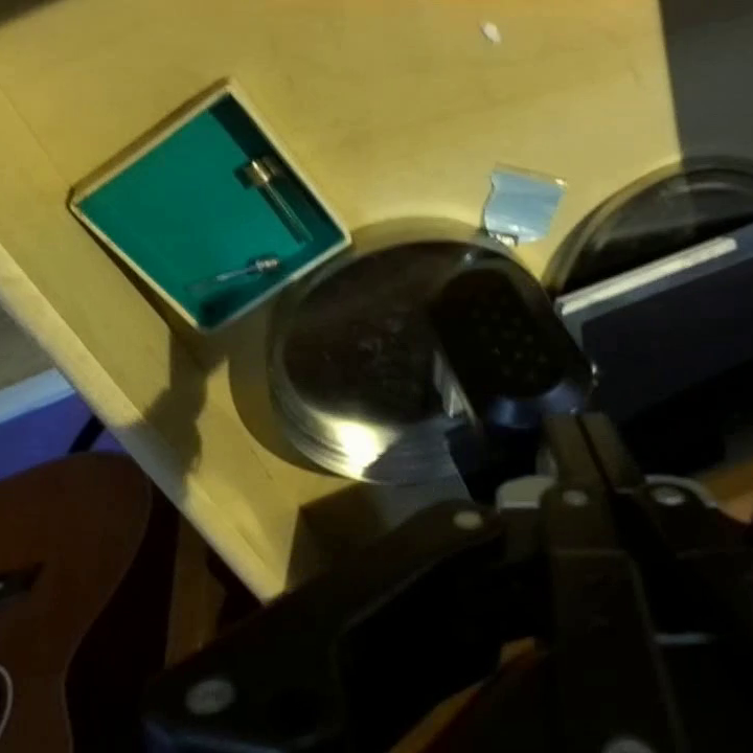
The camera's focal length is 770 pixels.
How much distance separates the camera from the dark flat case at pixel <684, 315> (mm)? 323 millimeters
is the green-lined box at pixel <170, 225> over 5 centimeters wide yes
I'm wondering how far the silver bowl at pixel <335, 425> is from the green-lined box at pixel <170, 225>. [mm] 117 millimeters
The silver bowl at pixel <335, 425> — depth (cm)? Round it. 36 centimeters
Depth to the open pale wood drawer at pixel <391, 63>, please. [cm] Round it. 28 centimeters
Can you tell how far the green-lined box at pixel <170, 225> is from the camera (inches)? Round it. 11 inches
